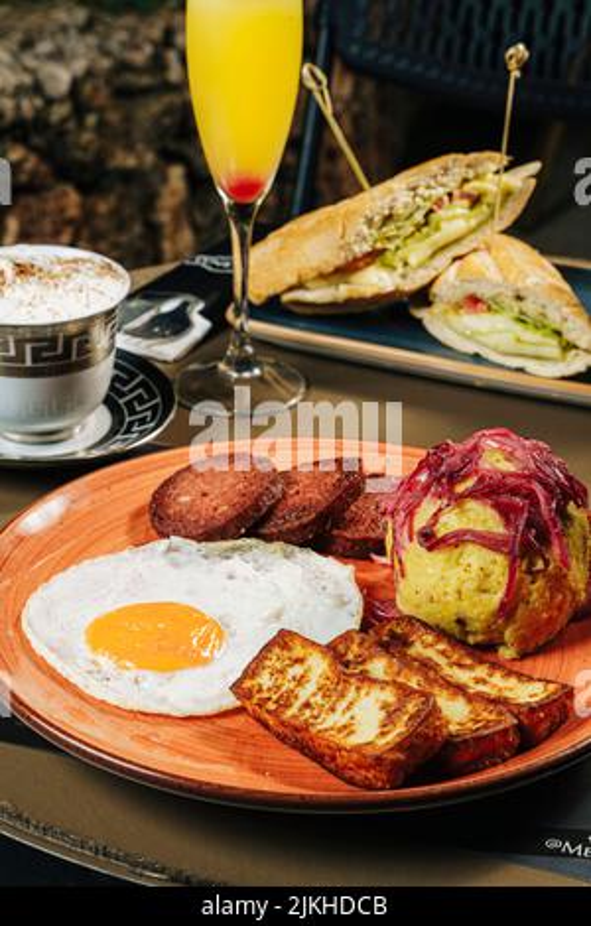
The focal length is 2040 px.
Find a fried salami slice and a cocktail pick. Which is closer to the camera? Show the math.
Fried salami slice: pixel (215, 499), depth ≈ 78.0 cm
Cocktail pick: pixel (515, 73), depth ≈ 94.4 cm
Comparison: 78.0 < 94.4
Closer to the camera: fried salami slice
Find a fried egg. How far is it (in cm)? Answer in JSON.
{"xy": [184, 617], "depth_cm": 71.8}
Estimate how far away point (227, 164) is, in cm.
93.7
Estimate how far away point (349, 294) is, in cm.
97.8
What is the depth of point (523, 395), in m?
0.93
